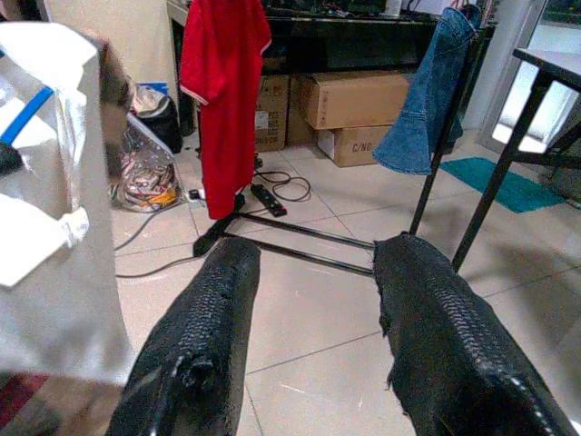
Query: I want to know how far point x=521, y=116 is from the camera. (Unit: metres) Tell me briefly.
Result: From where the picture was taken, point x=521, y=116 is about 0.849 m away.
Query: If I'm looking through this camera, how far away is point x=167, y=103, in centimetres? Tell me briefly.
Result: Relative to the camera, point x=167, y=103 sits at a depth of 166.9 cm.
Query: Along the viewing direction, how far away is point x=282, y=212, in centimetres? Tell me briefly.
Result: Point x=282, y=212 appears at a camera distance of 134.5 cm.
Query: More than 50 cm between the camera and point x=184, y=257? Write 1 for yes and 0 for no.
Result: 1
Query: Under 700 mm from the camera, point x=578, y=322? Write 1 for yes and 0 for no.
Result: 0
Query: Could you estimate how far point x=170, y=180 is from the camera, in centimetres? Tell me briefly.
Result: The camera sees point x=170, y=180 at a depth of 136.2 cm.
